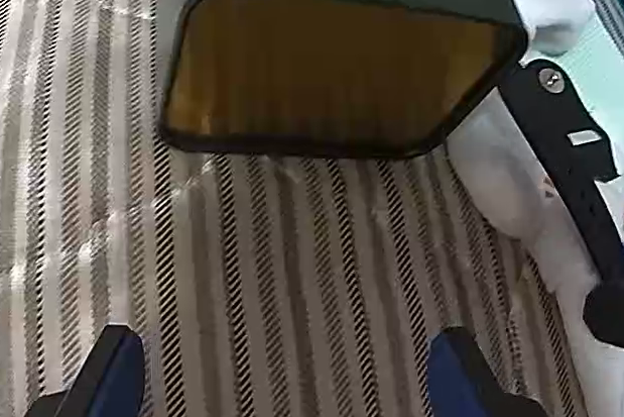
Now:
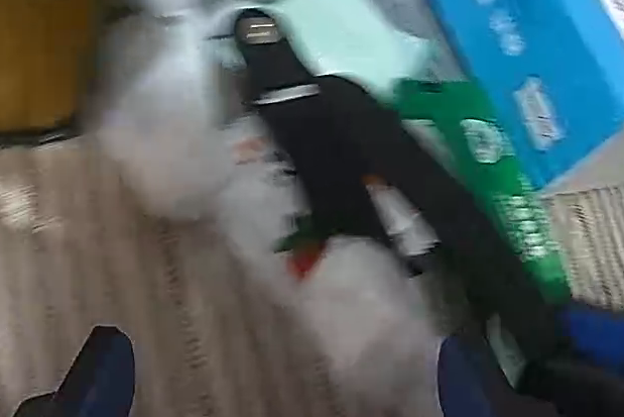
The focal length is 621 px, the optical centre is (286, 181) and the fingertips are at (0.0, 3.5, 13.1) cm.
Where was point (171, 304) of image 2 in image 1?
[500, 309]
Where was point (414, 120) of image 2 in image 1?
out of view
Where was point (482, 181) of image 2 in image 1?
out of view
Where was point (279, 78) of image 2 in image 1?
[573, 123]
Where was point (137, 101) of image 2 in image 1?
[474, 132]
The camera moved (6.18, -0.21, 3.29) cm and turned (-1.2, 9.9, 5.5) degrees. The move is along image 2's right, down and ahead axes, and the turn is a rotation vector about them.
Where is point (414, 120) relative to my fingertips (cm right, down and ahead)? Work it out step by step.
Same point in image 1: out of view, so can't triangulate
Depth by eye ≈ 19.0 cm
Right of the camera = (x - centre x) × depth / focal length = (414 - 286) × 19.0 / 621 = 3.9 cm
Down from the camera = (y - centre y) × depth / focal length = (120 - 181) × 19.0 / 621 = -1.9 cm
Offset = (right, down, depth) - fingertips = (3.9, -1.9, 19.0) - (0.0, 3.5, 13.1) = (3.9, -5.4, 5.9) cm
Between the fingers? no
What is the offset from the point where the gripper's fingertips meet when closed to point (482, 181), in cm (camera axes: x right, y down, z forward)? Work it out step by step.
Same point in image 1: out of view, so can't triangulate
Depth by eye ≈ 19.5 cm
Right of the camera ≈ 6.4 cm
Down from the camera ≈ 0.0 cm
Offset = (right, down, depth) - fingertips = (6.4, 0.0, 19.5) - (0.0, 3.5, 13.1) = (6.4, -3.5, 6.4) cm
Between the fingers? no
